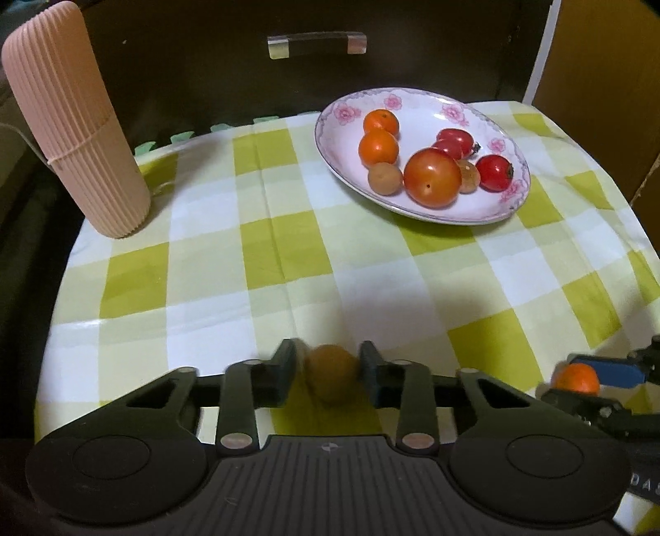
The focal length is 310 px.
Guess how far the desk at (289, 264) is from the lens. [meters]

roughly 0.204 m

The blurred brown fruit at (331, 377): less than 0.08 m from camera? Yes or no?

no

